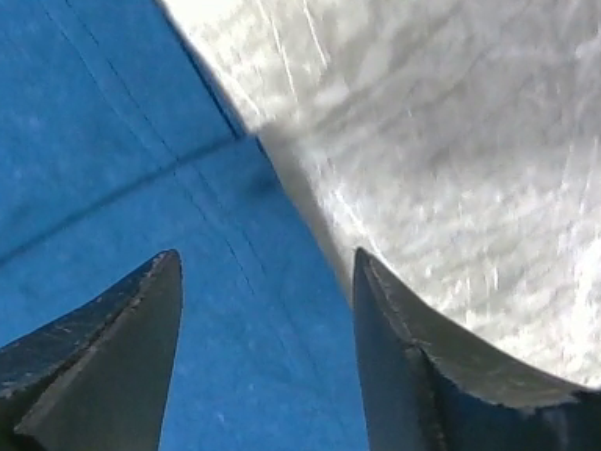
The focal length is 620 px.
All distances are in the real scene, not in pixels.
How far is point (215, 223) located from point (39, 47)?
0.227 ft

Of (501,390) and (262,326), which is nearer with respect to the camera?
(501,390)

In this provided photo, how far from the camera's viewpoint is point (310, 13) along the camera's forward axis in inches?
6.13

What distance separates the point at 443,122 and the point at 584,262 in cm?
6.1

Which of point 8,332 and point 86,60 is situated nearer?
point 86,60

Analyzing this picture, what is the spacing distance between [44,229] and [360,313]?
0.359ft

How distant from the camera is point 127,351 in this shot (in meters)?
0.10

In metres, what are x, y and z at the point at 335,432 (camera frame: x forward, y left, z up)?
(0.219, -0.012, -0.072)

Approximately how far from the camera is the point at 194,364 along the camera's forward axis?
21.1cm

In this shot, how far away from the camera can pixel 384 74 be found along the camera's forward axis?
0.16 meters

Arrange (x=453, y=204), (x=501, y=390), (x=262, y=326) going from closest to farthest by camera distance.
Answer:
(x=501, y=390), (x=453, y=204), (x=262, y=326)

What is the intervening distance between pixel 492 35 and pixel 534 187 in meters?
0.04

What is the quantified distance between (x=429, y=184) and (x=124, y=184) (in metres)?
0.09

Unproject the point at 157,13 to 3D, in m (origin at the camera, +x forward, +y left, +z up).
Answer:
(0.157, 0.037, 0.055)

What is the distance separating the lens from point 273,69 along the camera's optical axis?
0.537ft

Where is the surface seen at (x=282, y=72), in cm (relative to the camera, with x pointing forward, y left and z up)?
(16.4, 0.5, 4.1)

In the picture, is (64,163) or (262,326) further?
(262,326)

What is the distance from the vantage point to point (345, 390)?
21.0 centimetres

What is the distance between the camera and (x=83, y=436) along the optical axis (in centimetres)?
8.2

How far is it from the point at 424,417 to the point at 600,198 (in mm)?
125

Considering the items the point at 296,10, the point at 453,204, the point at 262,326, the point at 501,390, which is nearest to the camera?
the point at 501,390

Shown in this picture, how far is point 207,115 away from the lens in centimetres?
16.9

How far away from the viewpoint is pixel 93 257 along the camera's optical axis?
194mm
